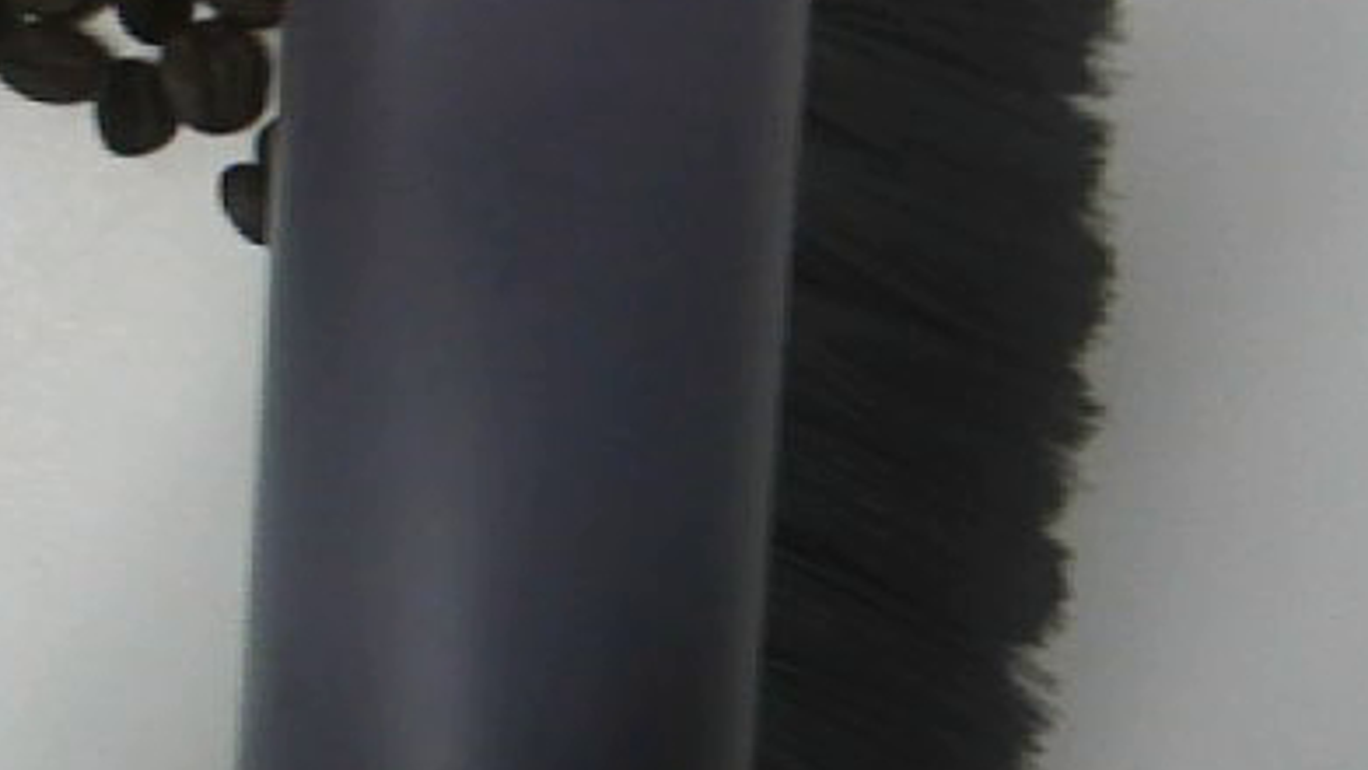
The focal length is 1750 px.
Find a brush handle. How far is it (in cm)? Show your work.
Pixel: (544, 54)
Endpoints: (257, 541), (760, 576)
Size in the image = sqrt((760 - 257)^2 + (576 - 541)^2) = 504 px
Real size ≈ 2.8 cm
Distance from the camera = focal length * real size / size in the image = 1750 * 2.8 / 504 = 9.7 cm
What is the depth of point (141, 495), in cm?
16.7
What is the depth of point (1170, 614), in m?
0.171
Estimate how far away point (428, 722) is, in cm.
9.0
